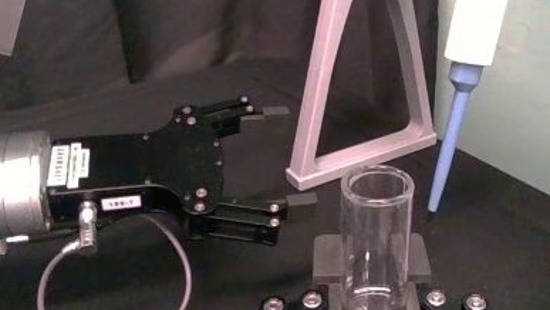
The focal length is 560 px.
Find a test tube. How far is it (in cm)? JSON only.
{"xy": [377, 260], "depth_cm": 14.3}
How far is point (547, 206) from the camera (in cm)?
49.0
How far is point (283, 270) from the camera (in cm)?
41.4
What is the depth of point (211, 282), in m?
0.40
